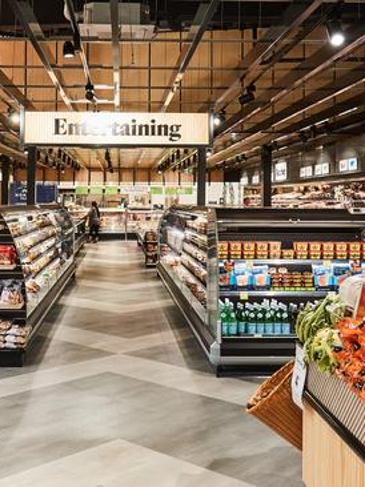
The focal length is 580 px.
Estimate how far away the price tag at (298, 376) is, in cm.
314.5
